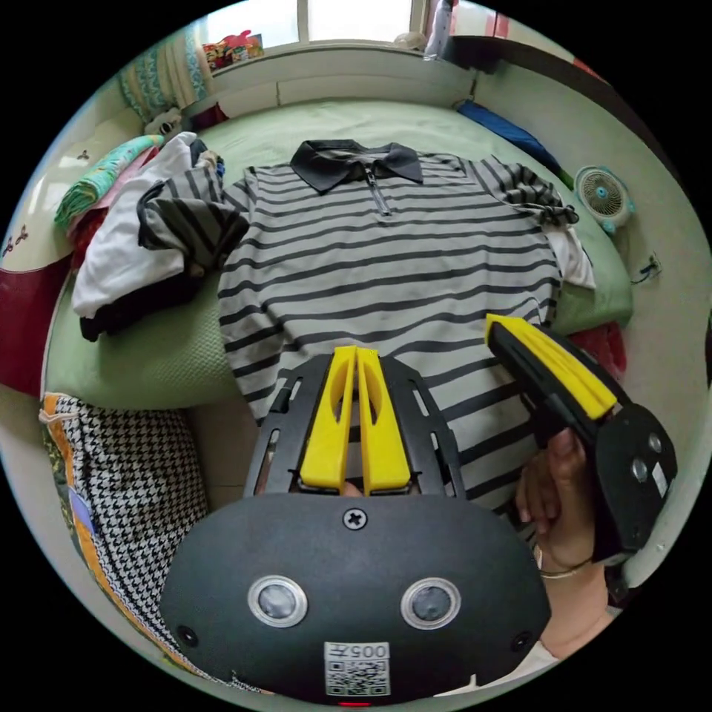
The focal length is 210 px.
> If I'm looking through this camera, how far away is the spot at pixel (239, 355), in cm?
About 22.8cm.
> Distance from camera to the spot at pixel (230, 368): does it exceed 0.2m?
Yes.
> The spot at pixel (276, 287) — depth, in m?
About 0.238m.
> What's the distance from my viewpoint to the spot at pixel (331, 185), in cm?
About 27.7cm.
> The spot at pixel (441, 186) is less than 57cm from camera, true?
Yes.
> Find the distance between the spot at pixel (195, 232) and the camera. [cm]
About 18.6cm.
